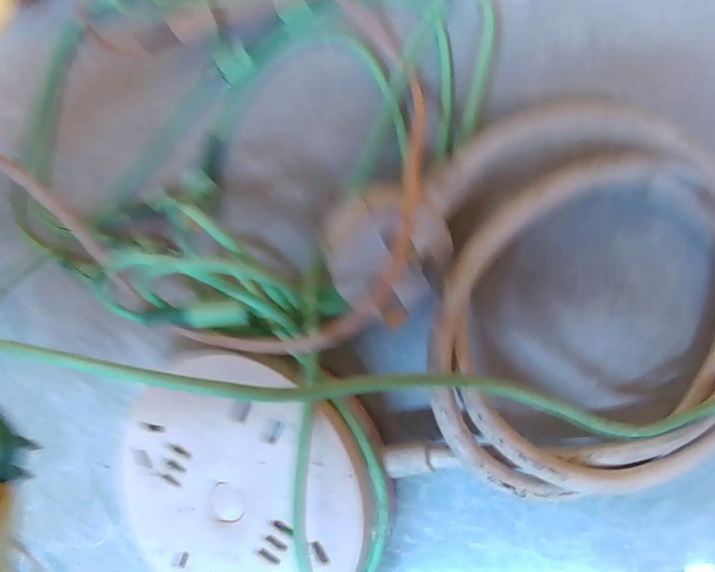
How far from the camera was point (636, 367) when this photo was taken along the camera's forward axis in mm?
147

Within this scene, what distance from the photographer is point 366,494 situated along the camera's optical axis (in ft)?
0.49

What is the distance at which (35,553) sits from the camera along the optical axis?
0.25m

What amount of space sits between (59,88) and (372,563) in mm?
298

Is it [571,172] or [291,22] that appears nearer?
[571,172]

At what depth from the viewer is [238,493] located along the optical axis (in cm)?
16.2

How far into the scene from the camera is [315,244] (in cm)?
19.0

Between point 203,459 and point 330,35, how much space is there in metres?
0.17

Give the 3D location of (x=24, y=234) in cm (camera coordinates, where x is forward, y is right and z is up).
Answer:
(26.0, -18.9, 3.6)

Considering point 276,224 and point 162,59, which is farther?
point 162,59

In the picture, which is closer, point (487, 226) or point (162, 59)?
point (487, 226)

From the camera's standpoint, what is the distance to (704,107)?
0.14 m

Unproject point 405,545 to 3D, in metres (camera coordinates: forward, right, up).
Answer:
(0.169, 0.018, -0.089)

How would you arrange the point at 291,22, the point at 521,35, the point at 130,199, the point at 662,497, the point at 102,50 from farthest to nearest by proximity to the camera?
the point at 102,50, the point at 130,199, the point at 291,22, the point at 521,35, the point at 662,497

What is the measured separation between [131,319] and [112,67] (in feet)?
0.46

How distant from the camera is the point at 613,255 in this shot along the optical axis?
0.15 meters

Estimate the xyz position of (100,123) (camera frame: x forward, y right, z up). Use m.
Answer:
(0.243, -0.130, 0.089)

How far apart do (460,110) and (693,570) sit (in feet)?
0.58

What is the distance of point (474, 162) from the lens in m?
0.17

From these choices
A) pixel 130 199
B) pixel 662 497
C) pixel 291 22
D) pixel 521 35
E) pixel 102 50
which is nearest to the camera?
pixel 662 497

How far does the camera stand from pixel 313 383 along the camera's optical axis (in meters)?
0.16

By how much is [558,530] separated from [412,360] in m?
0.07

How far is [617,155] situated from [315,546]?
0.16 m
